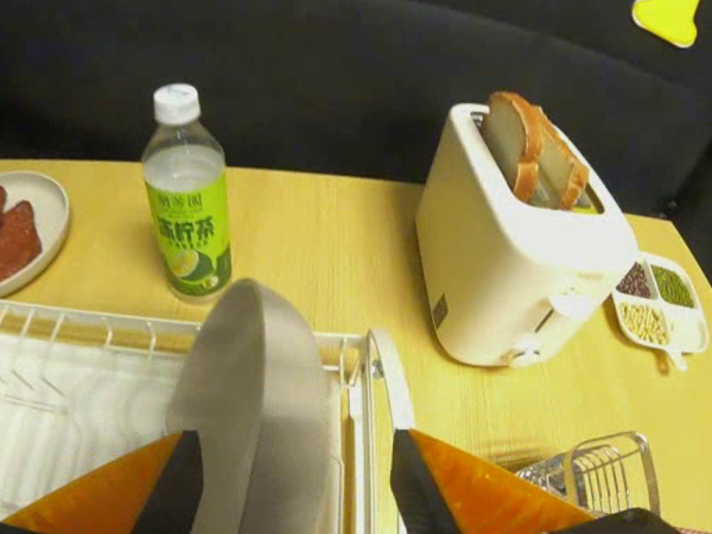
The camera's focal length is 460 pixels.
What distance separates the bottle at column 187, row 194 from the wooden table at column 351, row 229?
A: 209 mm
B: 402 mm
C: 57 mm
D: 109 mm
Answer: A: 209 mm
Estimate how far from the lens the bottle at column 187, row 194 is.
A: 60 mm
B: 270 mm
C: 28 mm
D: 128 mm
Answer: B: 270 mm
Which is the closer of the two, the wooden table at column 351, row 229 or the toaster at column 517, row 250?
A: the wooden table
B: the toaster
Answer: B: the toaster
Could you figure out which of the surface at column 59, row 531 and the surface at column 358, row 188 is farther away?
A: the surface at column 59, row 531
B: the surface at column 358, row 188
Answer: B: the surface at column 358, row 188
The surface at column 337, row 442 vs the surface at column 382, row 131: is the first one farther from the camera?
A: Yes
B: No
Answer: B: No
